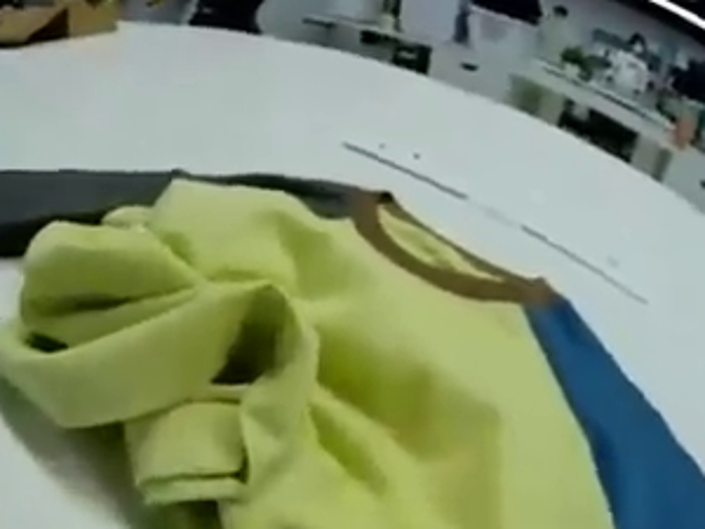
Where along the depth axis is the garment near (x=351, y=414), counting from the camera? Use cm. 15.9
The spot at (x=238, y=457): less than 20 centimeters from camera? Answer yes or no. Yes
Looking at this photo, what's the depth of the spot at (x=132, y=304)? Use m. 0.145
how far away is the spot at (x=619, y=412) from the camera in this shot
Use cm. 21.7
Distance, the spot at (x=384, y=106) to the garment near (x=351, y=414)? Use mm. 554
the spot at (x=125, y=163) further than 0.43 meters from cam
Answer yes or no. No
